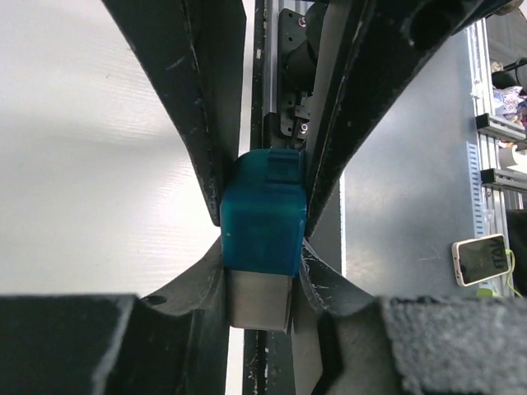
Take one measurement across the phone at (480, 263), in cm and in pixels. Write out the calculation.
Physical size: about 8.0 cm
Opposite edges: (476, 239), (484, 281)
Apparent size = sqrt((484 - 476)^2 + (281 - 239)^2) = 43 px
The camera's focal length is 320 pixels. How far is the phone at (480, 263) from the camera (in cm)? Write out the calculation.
Depth = focal length * physical size / apparent size = 320 * 8.0 / 43 = 59.5 cm
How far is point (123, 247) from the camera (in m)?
0.337
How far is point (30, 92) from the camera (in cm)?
31.6
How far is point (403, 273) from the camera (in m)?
0.522
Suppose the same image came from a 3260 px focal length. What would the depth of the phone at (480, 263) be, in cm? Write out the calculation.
Depth = focal length * physical size / apparent size = 3260 * 8.0 / 43 = 606.5 cm
